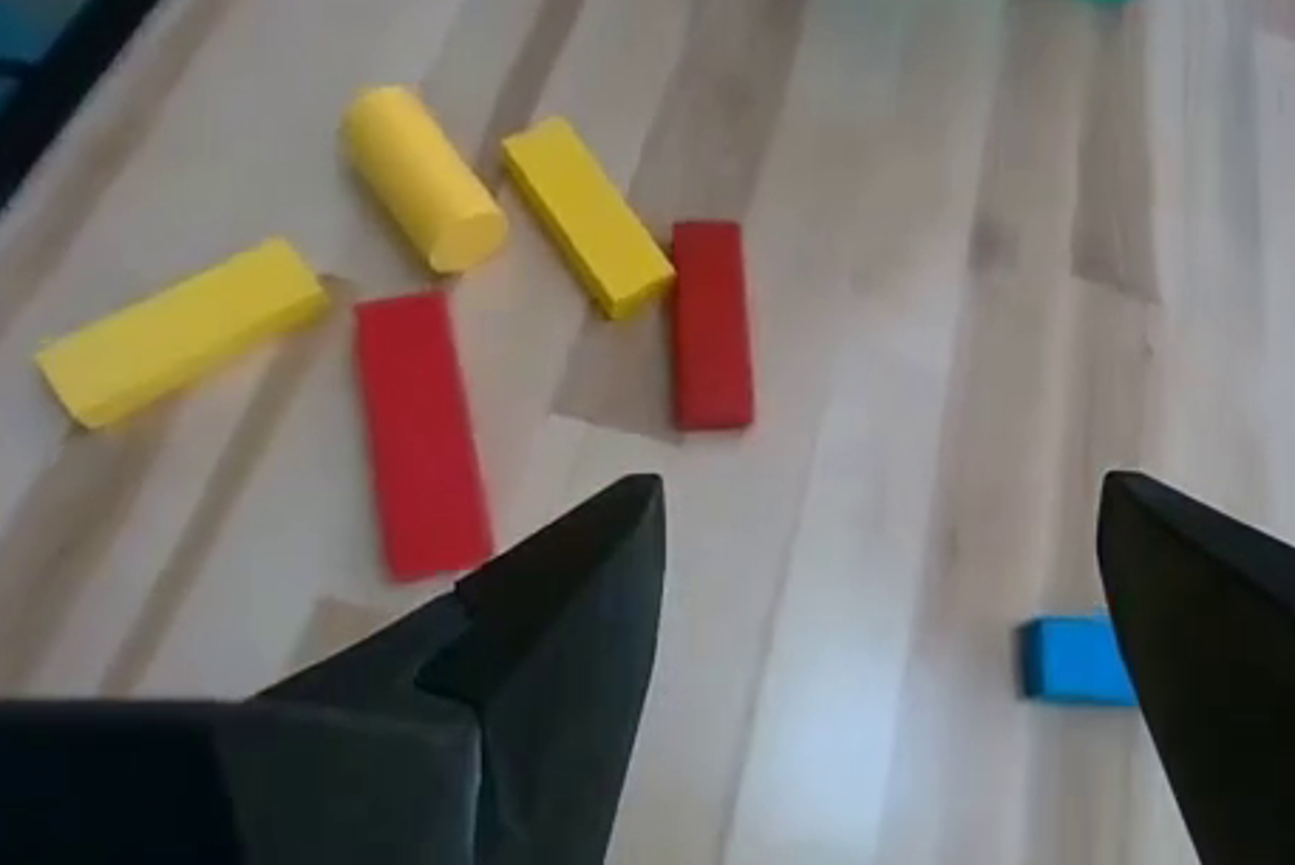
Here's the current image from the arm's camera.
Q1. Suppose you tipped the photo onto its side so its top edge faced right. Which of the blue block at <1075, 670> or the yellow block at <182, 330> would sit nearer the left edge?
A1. the blue block

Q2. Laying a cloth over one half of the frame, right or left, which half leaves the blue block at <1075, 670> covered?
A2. right

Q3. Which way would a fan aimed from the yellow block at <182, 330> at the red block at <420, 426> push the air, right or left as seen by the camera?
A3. right

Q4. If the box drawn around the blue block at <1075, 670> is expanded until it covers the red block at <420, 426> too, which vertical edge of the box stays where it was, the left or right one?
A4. right

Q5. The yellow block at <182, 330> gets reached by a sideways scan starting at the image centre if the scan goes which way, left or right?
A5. left

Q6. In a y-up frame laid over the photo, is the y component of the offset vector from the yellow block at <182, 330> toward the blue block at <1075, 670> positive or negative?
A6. negative

